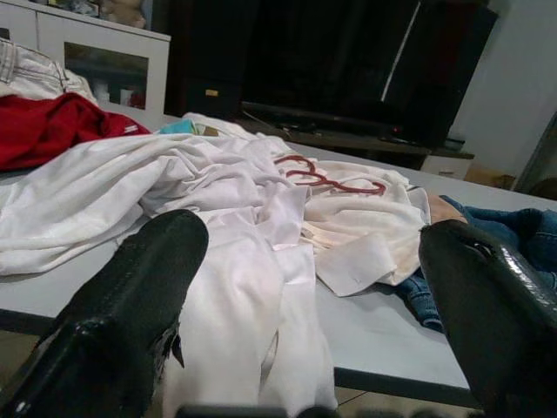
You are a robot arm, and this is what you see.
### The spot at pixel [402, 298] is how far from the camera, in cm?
32.8 cm

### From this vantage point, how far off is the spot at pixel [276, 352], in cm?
23.4 cm

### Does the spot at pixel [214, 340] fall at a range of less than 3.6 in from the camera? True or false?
false

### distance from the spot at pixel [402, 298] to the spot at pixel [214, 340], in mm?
188 mm

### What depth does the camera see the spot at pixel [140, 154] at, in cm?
33.8 cm

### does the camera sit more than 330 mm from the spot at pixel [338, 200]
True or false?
true

